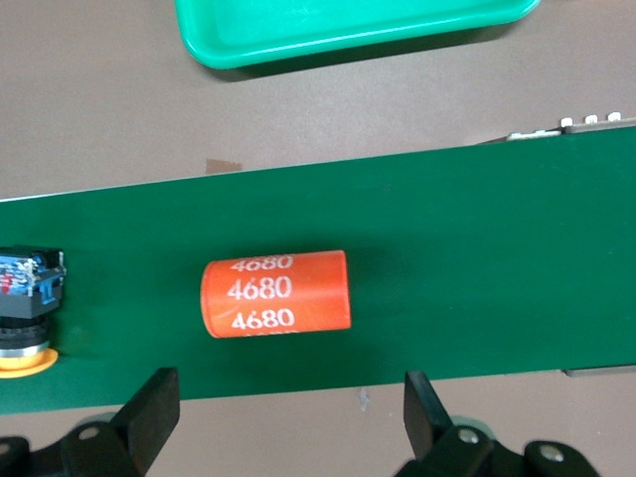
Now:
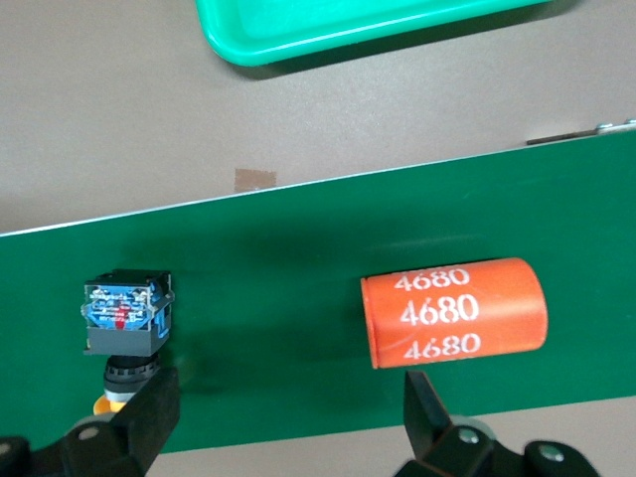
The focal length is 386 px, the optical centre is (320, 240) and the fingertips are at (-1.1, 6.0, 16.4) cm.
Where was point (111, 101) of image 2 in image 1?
[100, 94]
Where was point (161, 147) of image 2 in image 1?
[142, 136]
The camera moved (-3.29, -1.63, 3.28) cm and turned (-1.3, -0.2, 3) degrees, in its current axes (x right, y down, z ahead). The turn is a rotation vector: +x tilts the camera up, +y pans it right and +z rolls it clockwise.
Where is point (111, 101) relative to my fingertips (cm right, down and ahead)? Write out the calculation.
Same point in image 1: (100, 94)
Lens distortion: small
Corrected for the turn = (100, 94) rotated by (1.3, 0.2, -3) degrees = (92, 96)
Shift in x = 92 − 111 = -19 px
Pixels from centre = 92 − 320 = -228 px
Depth = (focal length × move right − pixels from centre × move ahead) ÷ shift = (386 × (-3.29) − (-228) × 3.28) ÷ (-19) = (-1269.94 − (-747.84)) ÷ (-19) = -522.1 ÷ (-19) = 27.5 cm
Right of the camera ≈ -15.1 cm
Down from the camera ≈ -10.0 cm
From the fingertips = (right, down, depth) − fingertips = (-15.1, -10.0, 27.5) − (-1.1, 6.0, 16.4) = (-14.0, -16.0, 11.1) cm
If I closed now, would that point be between the fingertips? no
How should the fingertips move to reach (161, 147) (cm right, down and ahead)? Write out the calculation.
Same point in image 1: (142, 136)
Lens distortion: small
Corrected for the turn = (142, 136) rotated by (1.3, 0.2, -3) degrees = (137, 136)
Shift in x = 137 − 161 = -24 px
Pixels from centre = 137 − 320 = -183 px
Depth = (focal length × move right − pixels from centre × move ahead) ÷ shift = (386 × (-3.29) − (-183) × 3.28) ÷ (-24) = (-1269.94 − (-600.24)) ÷ (-24) = -669.7 ÷ (-24) = 27.9 cm
Right of the camera = (x − centre x) × depth ÷ focal length = (161 − 320) × 27.9 ÷ 386 = -11.5 cm
Down from the camera = (y − centre y) × depth ÷ focal length = (147 − 240) × 27.9 ÷ 386 = -6.7 cm
From the fingertips = (right, down, depth) − fingertips = (-11.5, -6.7, 27.9) − (-1.1, 6.0, 16.4) = (-10.4, -12.7, 11.5) cm
If I closed now, would that point be between the fingertips? no
